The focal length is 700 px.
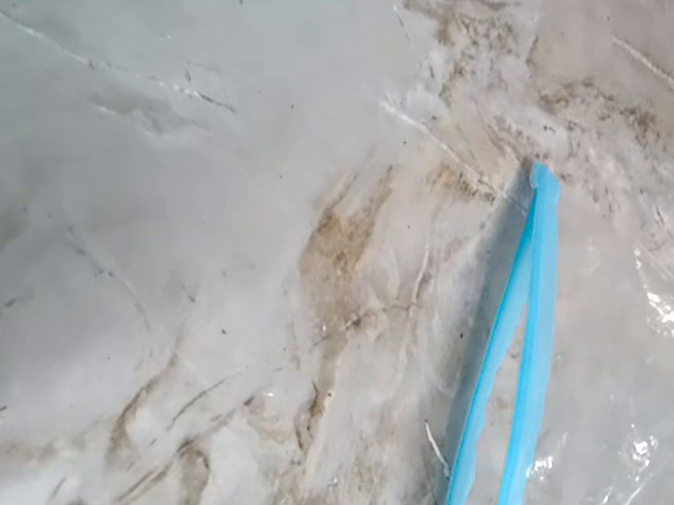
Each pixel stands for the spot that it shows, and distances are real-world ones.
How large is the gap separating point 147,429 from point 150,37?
11.0cm

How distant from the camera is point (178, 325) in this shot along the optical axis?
0.199m

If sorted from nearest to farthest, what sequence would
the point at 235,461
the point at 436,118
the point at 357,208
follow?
the point at 235,461 → the point at 357,208 → the point at 436,118

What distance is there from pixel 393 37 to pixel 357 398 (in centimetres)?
12.9

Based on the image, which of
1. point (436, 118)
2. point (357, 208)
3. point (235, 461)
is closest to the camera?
point (235, 461)

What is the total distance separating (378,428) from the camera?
233mm

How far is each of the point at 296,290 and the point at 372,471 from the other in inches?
2.36

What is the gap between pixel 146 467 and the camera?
0.187 metres

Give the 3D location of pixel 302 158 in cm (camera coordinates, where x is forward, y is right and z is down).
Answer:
(23.5, -1.3, -2.9)

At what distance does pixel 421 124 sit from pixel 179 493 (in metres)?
0.153

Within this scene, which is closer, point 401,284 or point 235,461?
point 235,461

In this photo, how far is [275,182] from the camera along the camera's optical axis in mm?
227

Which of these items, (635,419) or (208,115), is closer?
(208,115)

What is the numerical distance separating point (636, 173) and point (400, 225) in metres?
0.151

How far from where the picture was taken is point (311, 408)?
0.219 m

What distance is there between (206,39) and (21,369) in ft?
0.365

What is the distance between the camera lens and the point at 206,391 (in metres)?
0.200

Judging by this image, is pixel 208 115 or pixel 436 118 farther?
pixel 436 118

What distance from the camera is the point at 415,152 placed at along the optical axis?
10.45 inches

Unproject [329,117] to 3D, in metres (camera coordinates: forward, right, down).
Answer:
(0.245, -0.004, -0.044)

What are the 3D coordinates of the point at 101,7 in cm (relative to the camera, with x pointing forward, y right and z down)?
(20.3, -7.1, -6.8)

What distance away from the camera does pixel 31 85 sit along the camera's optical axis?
18.7 centimetres

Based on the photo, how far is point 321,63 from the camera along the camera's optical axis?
0.247 m
